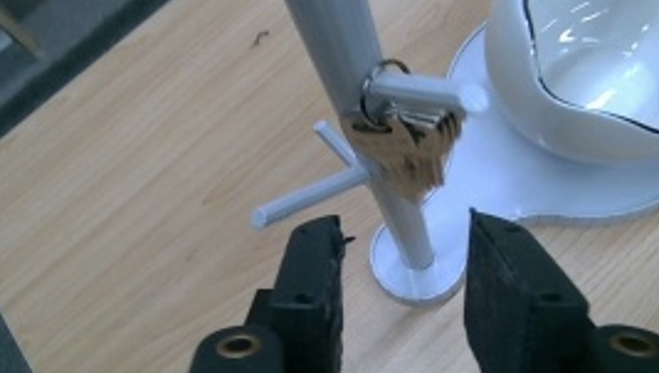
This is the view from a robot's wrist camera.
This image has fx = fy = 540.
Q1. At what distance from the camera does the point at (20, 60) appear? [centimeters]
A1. Approximately 138.7 cm.

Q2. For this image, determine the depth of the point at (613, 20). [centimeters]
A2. I'd estimate 33.6 cm.

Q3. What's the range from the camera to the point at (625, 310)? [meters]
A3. That's 0.288 m.

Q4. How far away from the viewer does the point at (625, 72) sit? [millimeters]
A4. The point at (625, 72) sits about 333 mm away.

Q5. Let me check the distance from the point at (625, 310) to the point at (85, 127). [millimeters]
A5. 408 mm or so.

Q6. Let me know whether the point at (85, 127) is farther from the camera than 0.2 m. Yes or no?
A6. yes

